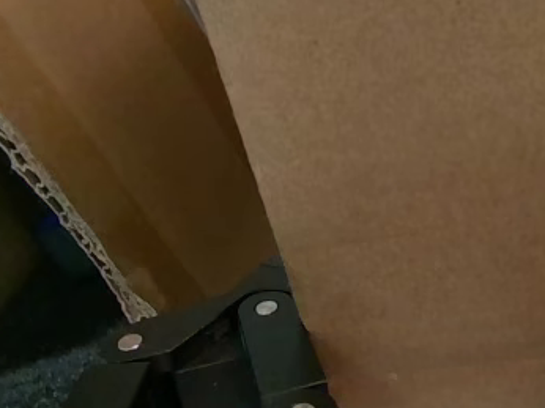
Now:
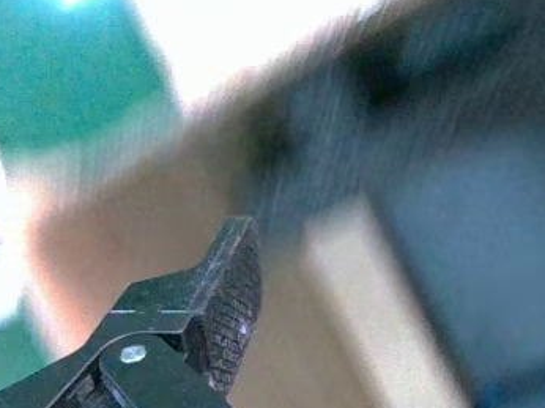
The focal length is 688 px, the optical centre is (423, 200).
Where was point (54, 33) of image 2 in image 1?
out of view
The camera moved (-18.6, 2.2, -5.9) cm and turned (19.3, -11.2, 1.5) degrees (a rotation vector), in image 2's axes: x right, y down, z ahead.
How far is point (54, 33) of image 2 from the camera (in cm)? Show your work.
In image 1: out of view, so can't triangulate
Depth by eye ≈ 46.3 cm
